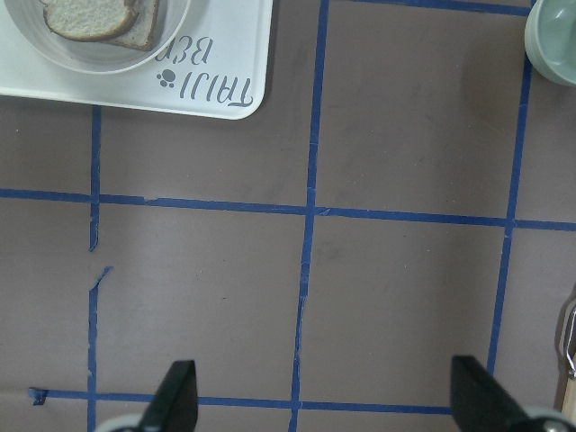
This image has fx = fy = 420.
Where does the bread @ (78, 20) sit laterally compared with the fingertips, in metres?
Answer: Left: 0.224 m.
Along the gripper's pointing direction, would the bread @ (78, 20) lie beyond a 0.1 m advance?
Answer: Yep.
Self-check: in my camera frame, up or down to aim at the bread @ (78, 20)?
Answer: Up.
